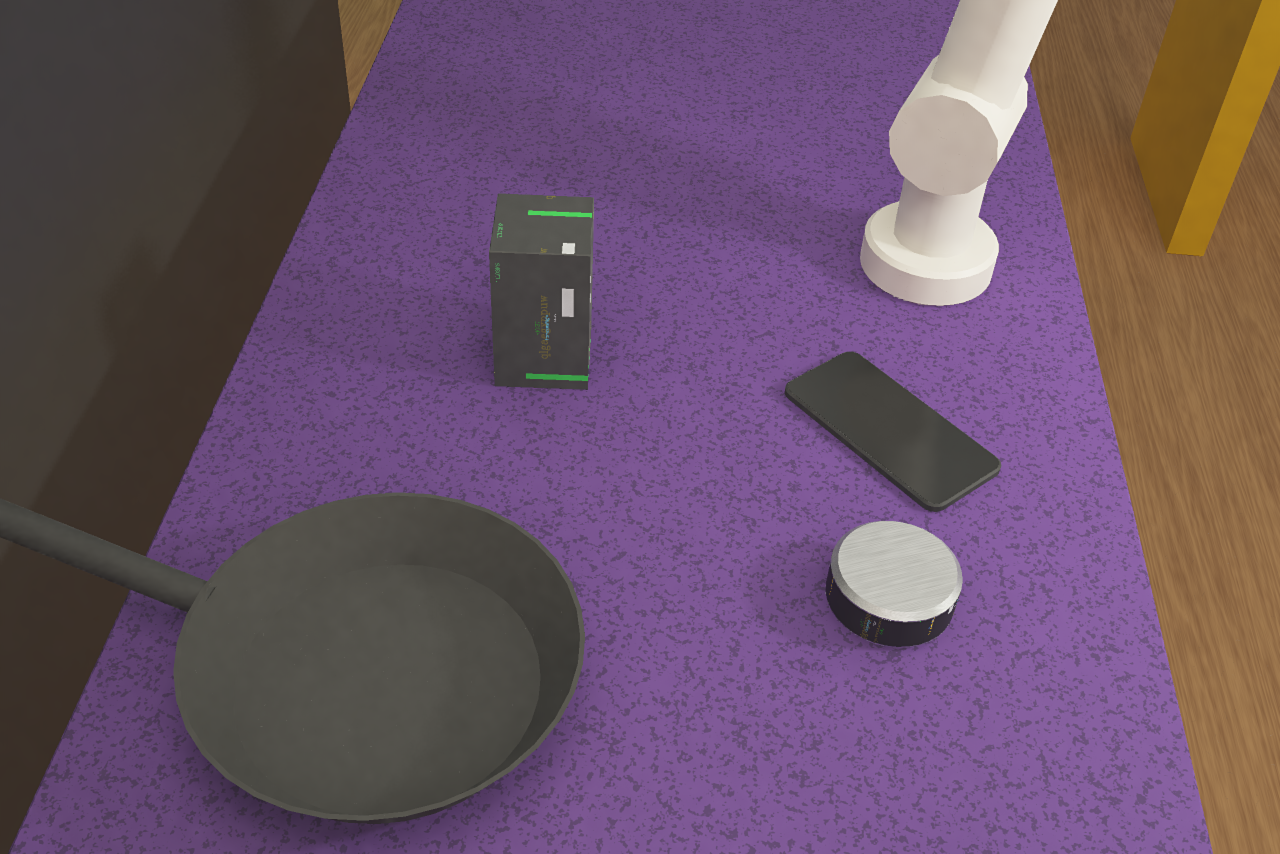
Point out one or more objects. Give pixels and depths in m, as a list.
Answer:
- box [541, 290]: 0.983 m
- phone [893, 431]: 1.018 m

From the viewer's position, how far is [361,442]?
3.276 feet

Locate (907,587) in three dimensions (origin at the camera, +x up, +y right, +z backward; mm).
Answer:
(-102, 170, -875)

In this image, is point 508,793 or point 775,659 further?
point 775,659

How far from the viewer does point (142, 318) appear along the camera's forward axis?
1.184 meters

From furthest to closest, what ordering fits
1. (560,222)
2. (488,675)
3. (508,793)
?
1. (560,222)
2. (488,675)
3. (508,793)

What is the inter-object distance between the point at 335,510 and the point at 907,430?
1.375 ft

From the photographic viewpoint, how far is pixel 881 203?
1.247 meters

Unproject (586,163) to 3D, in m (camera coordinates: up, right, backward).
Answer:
(0.244, -0.050, -1.275)

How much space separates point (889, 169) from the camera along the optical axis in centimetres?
128.8

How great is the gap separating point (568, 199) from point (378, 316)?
7.83 inches

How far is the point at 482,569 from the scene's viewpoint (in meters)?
0.901

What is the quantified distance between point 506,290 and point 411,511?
0.594 ft

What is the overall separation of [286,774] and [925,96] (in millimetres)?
657

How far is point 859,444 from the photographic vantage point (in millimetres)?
1007

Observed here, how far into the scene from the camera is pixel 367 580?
35.47 inches

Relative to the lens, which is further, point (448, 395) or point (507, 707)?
point (448, 395)

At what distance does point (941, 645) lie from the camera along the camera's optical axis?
887 millimetres
